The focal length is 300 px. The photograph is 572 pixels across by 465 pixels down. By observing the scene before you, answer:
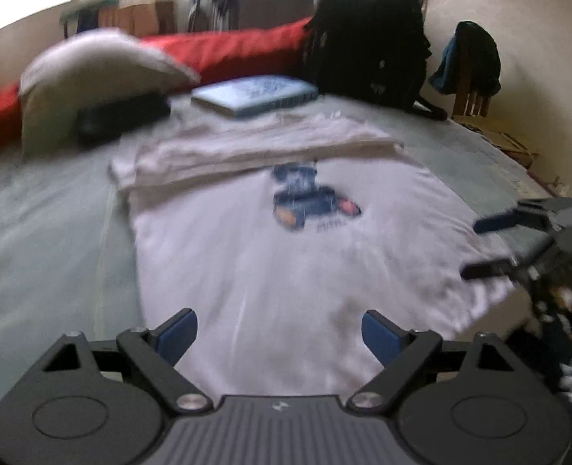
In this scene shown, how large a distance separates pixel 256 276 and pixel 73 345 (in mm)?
181

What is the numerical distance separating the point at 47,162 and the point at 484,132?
4.922 feet

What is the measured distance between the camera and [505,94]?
121.7 centimetres

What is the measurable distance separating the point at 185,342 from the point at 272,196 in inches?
9.23

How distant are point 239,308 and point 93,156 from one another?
0.41m

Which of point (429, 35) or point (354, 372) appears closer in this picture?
point (354, 372)

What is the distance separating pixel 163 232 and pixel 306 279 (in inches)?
5.83

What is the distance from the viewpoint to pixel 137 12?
123.0cm

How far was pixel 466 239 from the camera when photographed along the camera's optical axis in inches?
12.35

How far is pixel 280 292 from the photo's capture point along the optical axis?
0.780 feet

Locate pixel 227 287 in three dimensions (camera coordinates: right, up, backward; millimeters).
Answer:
(-47, -45, -237)

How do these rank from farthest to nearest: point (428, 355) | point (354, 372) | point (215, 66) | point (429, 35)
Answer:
point (429, 35)
point (215, 66)
point (354, 372)
point (428, 355)

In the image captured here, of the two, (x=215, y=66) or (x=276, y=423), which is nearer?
(x=276, y=423)

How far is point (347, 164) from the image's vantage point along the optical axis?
41.0cm

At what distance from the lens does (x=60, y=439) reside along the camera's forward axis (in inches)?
1.39

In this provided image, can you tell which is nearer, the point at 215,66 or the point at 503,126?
the point at 215,66

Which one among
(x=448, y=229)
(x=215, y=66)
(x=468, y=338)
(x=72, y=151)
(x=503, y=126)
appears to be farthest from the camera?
(x=503, y=126)

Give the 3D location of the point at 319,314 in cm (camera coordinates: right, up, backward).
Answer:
(2.6, -6.3, -22.4)

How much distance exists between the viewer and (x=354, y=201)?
35.1 cm

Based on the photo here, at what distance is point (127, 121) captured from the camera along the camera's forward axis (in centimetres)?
50.4

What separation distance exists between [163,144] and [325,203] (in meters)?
0.28

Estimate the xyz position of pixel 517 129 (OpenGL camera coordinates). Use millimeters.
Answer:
(1279, 582, -1213)

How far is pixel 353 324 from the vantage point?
0.22 meters
